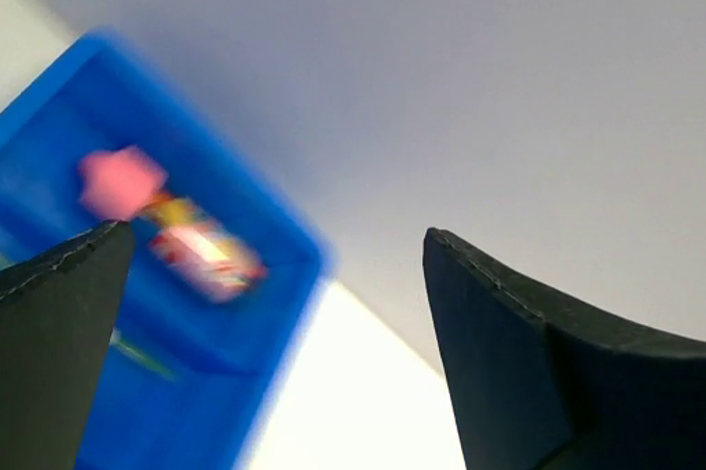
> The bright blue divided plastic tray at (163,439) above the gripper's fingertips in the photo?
No.
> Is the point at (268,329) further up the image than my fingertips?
No.
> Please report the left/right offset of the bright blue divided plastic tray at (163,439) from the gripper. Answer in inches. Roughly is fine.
Left by 3 in.
